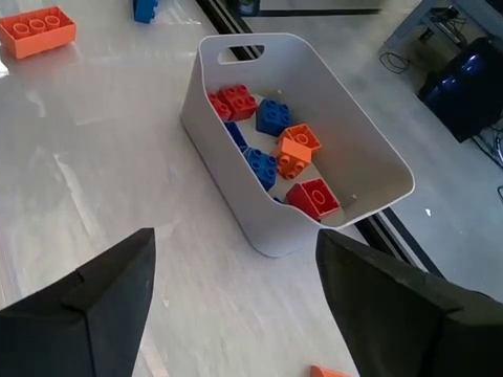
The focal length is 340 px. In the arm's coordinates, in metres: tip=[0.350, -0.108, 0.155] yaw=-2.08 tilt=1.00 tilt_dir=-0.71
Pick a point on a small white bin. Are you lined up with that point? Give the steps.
Small white bin: pixel (328, 137)
Going straight down, the gripper lands at: (148, 340)
Offset right in the image ≈ 0.161 m
Offset up in the image ≈ 0.198 m
Image right, in the arm's axes = (cos(yaw), sin(yaw)) = (cos(-2.08), sin(-2.08)) = (-0.487, -0.873)
Image up, in the arm's axes = (-sin(yaw), cos(yaw)) = (0.873, -0.487)
Move = offset right × image right + offset up × image up = 0.161 × (-0.487, -0.873) + 0.198 × (0.873, -0.487) = (0.094, -0.237) m
New position = tip + move = (0.350, -0.108) + (0.094, -0.237) = (0.444, -0.345) m
Distance to move = √(0.094² + (-0.237)²) = 0.255 m
Lined up (within 0.02 m)? 0.255 ≥ 0.02, so no
